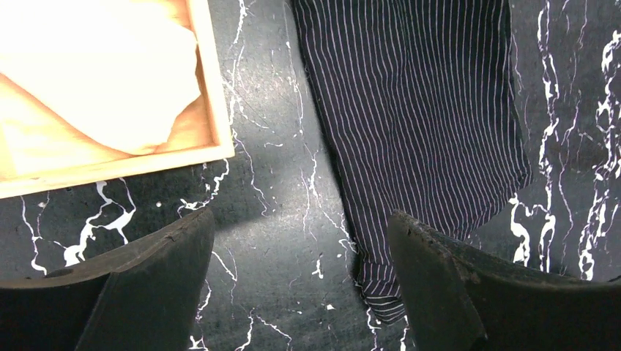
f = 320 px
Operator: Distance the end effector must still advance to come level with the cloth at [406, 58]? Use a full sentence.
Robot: The forward distance from the fingertips along the approach axis to the cloth at [406, 58] is 144 mm.
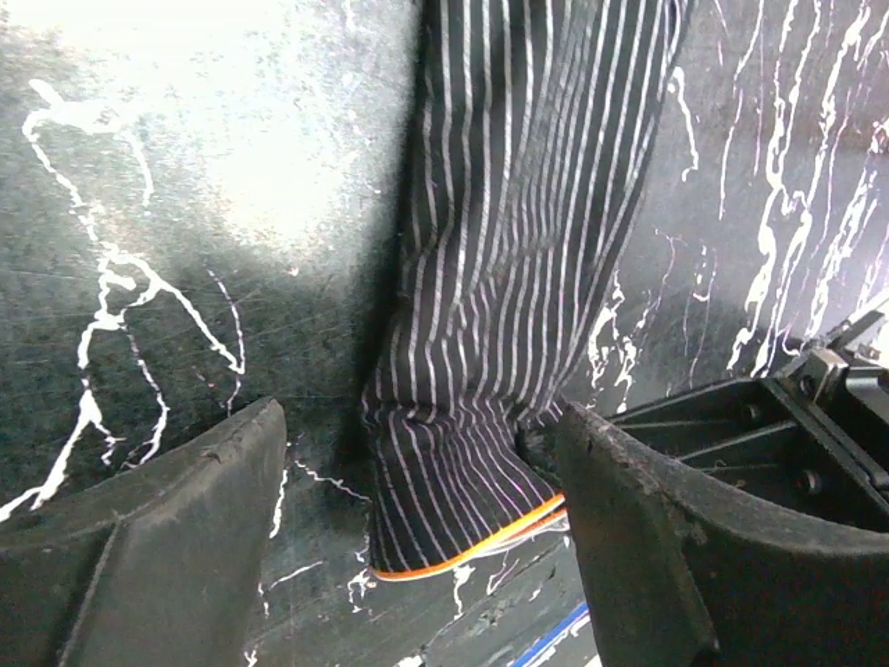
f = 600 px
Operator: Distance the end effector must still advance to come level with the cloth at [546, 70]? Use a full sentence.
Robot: The forward distance from the fingertips along the approach axis to the cloth at [546, 70] is 70 mm.
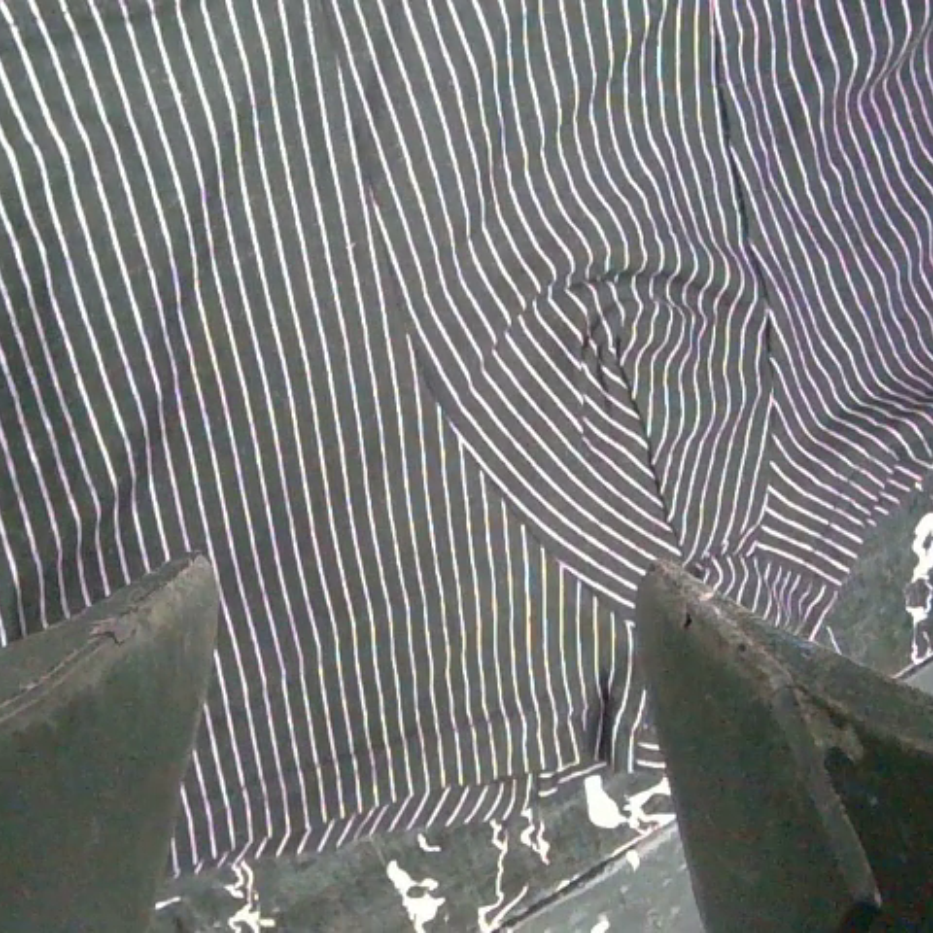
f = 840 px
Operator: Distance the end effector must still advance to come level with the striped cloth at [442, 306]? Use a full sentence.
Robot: The forward distance from the fingertips along the approach axis to the striped cloth at [442, 306] is 81 mm.
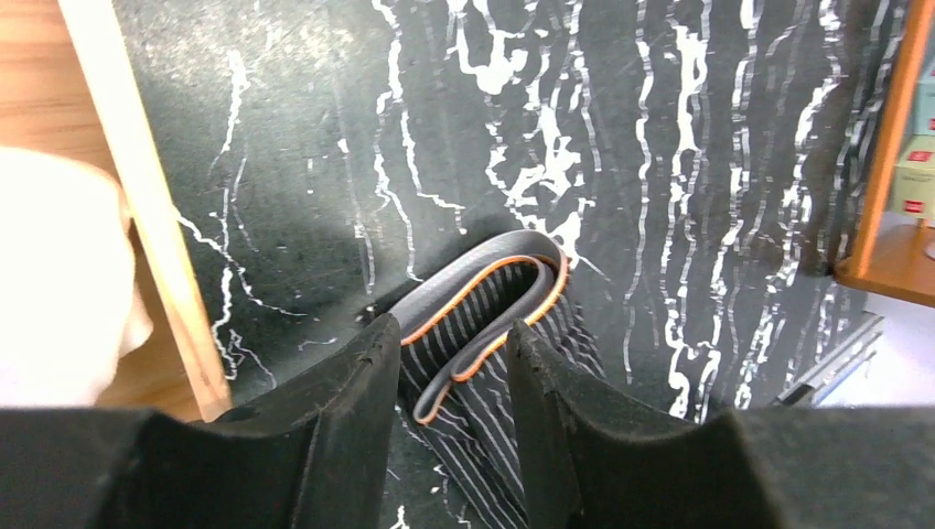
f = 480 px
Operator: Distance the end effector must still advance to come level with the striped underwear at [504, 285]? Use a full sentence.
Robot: The forward distance from the fingertips along the approach axis to the striped underwear at [504, 285] is 35 mm.
